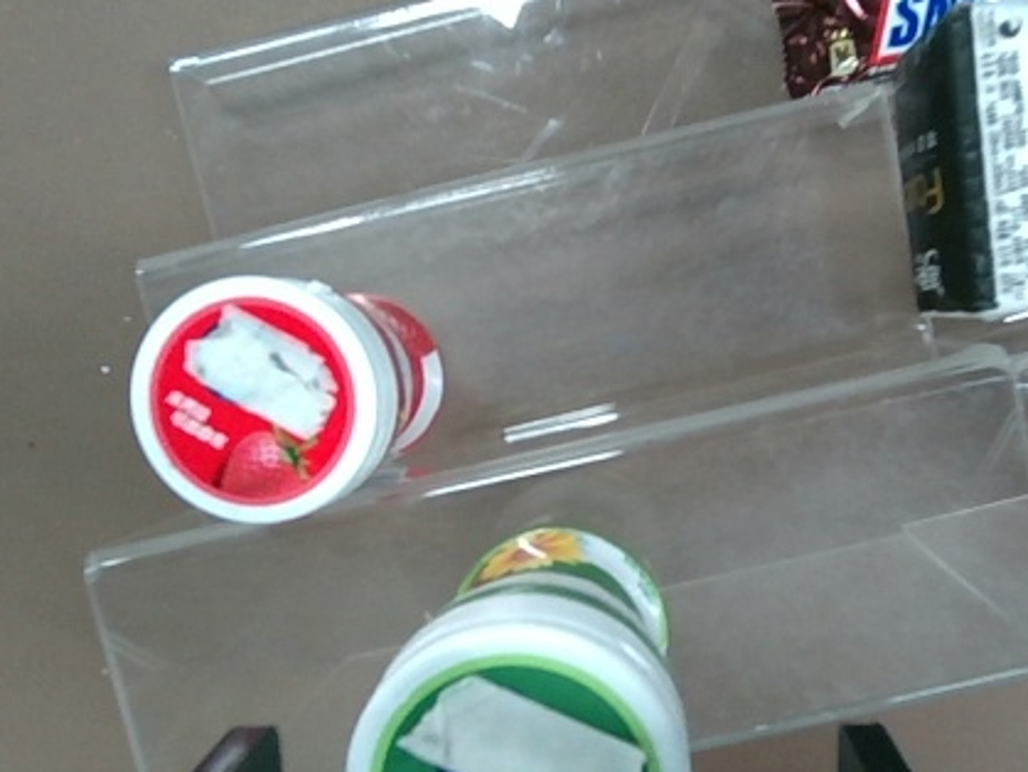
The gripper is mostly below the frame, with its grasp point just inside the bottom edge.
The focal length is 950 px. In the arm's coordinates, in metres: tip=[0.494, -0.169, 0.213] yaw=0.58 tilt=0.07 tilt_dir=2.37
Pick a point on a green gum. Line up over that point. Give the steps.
Green gum: at (522, 760)
Spot straight below the gripper: (564, 737)
Error right in the picture: about -0.005 m
Error up in the picture: about 0.001 m
Picture right, in the arm's axes = (cos(yaw), sin(yaw)) = (cos(0.58), sin(0.58)) = (0.836, 0.548)
Picture up, in the arm's axes = (-sin(yaw), cos(yaw)) = (-0.548, 0.836)
Move = error right * picture right + error up * picture up = -0.005 * (0.836, 0.548) + 0.001 * (-0.548, 0.836) = (-0.005, -0.002) m
Target = tip + move = (0.494, -0.169) + (-0.005, -0.002) = (0.489, -0.171) m
Length of the move = sqrt((-0.005)^2 + (-0.002)^2) = 0.005 m
Lined up before moving (within 0.02 m)? 0.005 < 0.02, so yes
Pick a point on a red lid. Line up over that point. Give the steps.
Red lid: at (252, 397)
Spot straight below the gripper: (564, 737)
Error right in the picture: about -0.070 m
Error up in the picture: about 0.055 m
Picture right, in the arm's axes = (cos(yaw), sin(yaw)) = (cos(0.58), sin(0.58)) = (0.836, 0.548)
Picture up, in the arm's axes = (-sin(yaw), cos(yaw)) = (-0.548, 0.836)
Move = error right * picture right + error up * picture up = -0.070 * (0.836, 0.548) + 0.055 * (-0.548, 0.836) = (-0.089, 0.008) m
Target = tip + move = (0.494, -0.169) + (-0.089, 0.008) = (0.405, -0.161) m
Length of the move = sqrt((-0.089)^2 + 0.008^2) = 0.089 m
Lined up before moving (within 0.02 m)? 0.089 >= 0.02, so no
